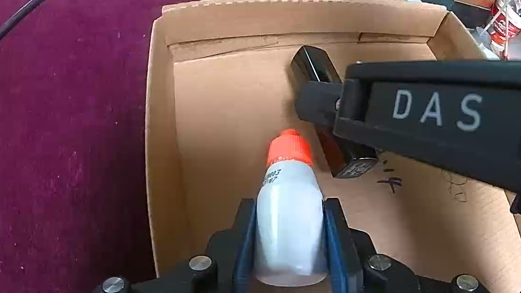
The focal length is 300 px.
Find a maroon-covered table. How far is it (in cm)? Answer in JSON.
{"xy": [41, 113], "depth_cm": 13.5}
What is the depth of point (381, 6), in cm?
17.5
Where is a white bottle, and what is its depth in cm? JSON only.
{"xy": [288, 223], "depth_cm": 10.1}
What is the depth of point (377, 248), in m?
0.131
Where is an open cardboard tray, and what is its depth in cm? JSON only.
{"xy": [161, 122], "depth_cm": 12.5}
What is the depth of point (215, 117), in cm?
15.5
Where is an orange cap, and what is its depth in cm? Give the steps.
Position in the image: (288, 149)
Endpoints: (268, 147), (310, 148)
Apparent span = sqrt((310 - 268)^2 + (148 - 147)^2) = 42 px
Physical span ≈ 1.9 cm
Depth = focal length * physical span / apparent span = 300 * 1.9 / 42 = 13.6 cm
